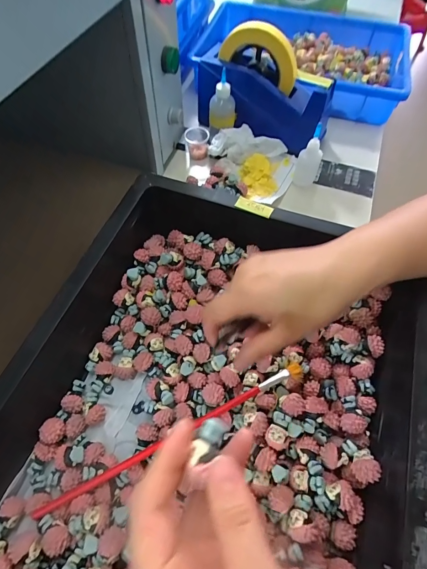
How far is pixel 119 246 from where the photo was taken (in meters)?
0.356

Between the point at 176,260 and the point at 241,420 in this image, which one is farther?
the point at 176,260

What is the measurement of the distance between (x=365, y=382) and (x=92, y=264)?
27.0 cm

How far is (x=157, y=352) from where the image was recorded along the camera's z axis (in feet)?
1.109

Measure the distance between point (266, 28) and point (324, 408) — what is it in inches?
19.07

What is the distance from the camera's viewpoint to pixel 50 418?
0.955 feet

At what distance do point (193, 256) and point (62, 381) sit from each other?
180 millimetres

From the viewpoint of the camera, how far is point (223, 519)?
0.132m

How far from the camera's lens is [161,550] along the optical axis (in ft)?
0.423

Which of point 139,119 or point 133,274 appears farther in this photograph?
point 139,119

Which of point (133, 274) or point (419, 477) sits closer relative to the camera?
point (419, 477)

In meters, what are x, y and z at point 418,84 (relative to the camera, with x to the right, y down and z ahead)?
(1.087, -1.063, 1.770)

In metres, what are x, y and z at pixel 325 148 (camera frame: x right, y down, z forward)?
(0.192, -0.234, 0.573)

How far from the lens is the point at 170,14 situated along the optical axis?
408mm

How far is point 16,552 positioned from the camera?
0.236 metres

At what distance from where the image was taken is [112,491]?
0.275m

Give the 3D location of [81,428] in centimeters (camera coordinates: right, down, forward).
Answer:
(-12.0, 13.1, 29.9)

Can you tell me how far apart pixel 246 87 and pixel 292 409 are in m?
0.456

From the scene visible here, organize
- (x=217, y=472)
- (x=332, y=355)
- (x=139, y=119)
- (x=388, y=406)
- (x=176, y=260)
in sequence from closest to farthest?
1. (x=217, y=472)
2. (x=388, y=406)
3. (x=332, y=355)
4. (x=176, y=260)
5. (x=139, y=119)

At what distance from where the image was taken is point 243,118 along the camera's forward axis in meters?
0.526

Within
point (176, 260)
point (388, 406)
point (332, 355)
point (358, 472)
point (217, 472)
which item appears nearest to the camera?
point (217, 472)

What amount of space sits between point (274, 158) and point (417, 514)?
0.468 metres

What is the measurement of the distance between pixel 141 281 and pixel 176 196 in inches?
3.96
